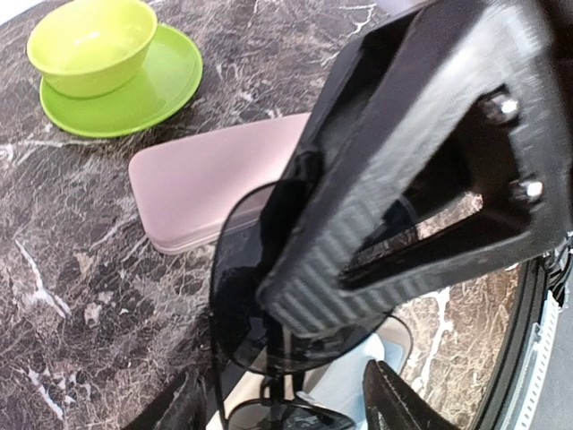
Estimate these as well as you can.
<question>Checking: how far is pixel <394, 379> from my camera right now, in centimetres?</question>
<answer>It's 7.3 centimetres away.</answer>
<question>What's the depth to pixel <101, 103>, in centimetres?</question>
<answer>Roughly 21.9 centimetres from the viewpoint.</answer>
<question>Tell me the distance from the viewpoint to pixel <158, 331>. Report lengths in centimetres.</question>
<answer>Around 18.1 centimetres.</answer>
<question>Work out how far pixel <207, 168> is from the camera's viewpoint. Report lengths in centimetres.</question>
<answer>Somewhere near 20.0 centimetres.</answer>
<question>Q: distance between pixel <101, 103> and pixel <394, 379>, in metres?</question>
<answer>I get 0.272 metres.</answer>
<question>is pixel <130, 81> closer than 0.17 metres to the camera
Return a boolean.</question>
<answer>false</answer>
